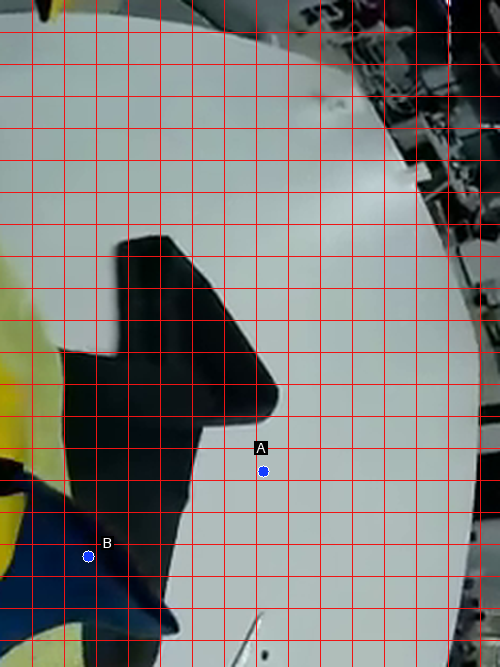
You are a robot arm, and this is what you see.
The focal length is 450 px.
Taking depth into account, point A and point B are 0.265 m apart.
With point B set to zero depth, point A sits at 0.253 m.
